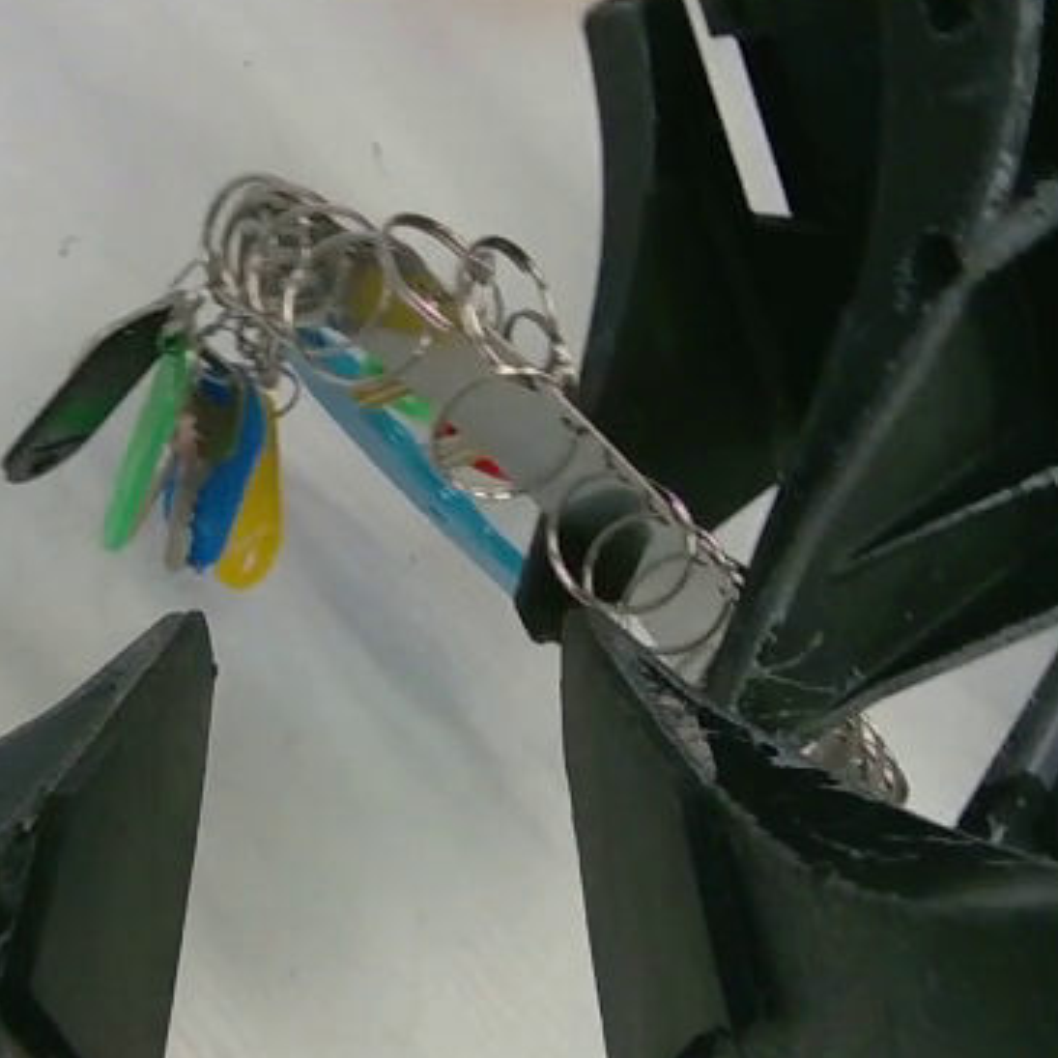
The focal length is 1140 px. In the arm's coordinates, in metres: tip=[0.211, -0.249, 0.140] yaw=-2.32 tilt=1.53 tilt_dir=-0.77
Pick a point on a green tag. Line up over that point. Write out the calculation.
Green tag: pixel (128, 520)
Spot straight below the gripper: (136, 906)
Gap right in the picture ~ -0.018 m
Gap up in the picture ~ 0.078 m
Picture right, in the arm's axes = (cos(yaw), sin(yaw)) = (cos(-2.32), sin(-2.32)) = (-0.681, -0.732)
Picture up, in the arm's axes = (-sin(yaw), cos(yaw)) = (0.732, -0.681)
Move = gap right * picture right + gap up * picture up = -0.018 * (-0.681, -0.732) + 0.078 * (0.732, -0.681) = (0.069, -0.040) m
New position = tip + move = (0.211, -0.249) + (0.069, -0.040) = (0.280, -0.289) m
Length of the move = sqrt(0.069**2 + (-0.040)**2) = 0.080 m
Already lined up (within 0.02 m)? 0.080 >= 0.02, so no
